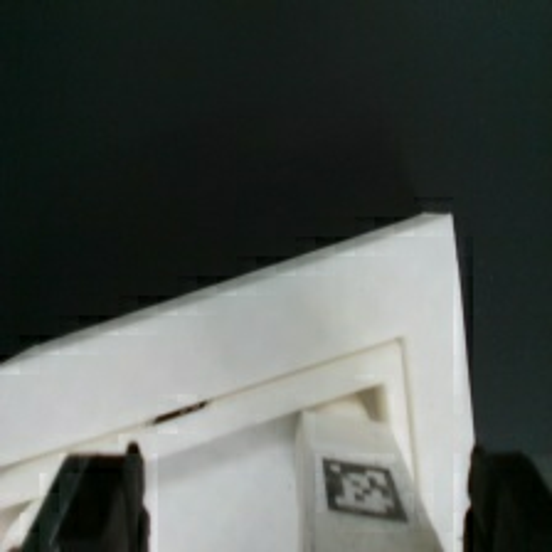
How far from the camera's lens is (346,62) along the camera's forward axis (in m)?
0.16

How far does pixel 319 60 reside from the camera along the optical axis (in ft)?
0.52

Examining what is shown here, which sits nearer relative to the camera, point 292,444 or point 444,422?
point 444,422

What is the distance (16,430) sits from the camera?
14.0cm

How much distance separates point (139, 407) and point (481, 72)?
0.497 ft

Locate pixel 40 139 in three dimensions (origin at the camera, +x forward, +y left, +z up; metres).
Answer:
(0.163, 0.100, 0.031)

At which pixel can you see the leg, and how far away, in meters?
(356, 479), 0.107 meters

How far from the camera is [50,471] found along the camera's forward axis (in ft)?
0.46

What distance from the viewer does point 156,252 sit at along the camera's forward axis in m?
0.16

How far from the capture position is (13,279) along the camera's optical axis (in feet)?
0.55

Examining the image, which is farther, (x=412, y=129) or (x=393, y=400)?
(x=412, y=129)

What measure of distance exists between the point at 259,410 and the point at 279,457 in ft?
0.11

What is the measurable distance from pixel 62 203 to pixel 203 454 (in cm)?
8.4

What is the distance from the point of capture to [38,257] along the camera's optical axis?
0.544 feet

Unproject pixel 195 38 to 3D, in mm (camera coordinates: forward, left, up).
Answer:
(160, 34, 54)

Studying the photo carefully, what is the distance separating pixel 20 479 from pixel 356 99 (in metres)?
0.15

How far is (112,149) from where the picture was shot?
16.3 centimetres

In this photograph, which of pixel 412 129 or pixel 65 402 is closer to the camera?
pixel 65 402
